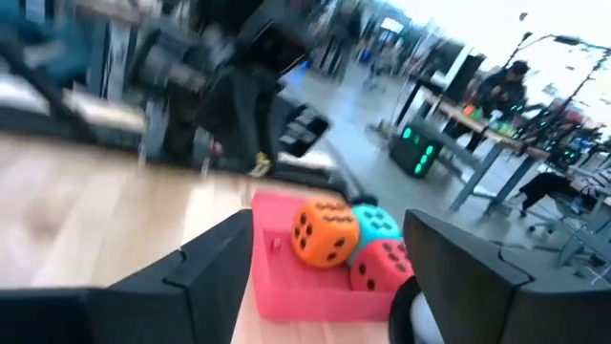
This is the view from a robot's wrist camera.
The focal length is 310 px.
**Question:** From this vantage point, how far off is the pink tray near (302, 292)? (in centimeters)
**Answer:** Somewhere near 35.6 centimeters.

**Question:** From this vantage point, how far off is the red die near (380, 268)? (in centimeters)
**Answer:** Somewhere near 41.8 centimeters.

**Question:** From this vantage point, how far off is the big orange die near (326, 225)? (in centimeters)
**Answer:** Somewhere near 44.3 centimeters.

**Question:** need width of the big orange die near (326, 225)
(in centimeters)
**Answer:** Maybe 10.3 centimeters.

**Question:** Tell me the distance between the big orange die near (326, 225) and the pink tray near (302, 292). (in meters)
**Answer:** The distance is about 0.113 meters.

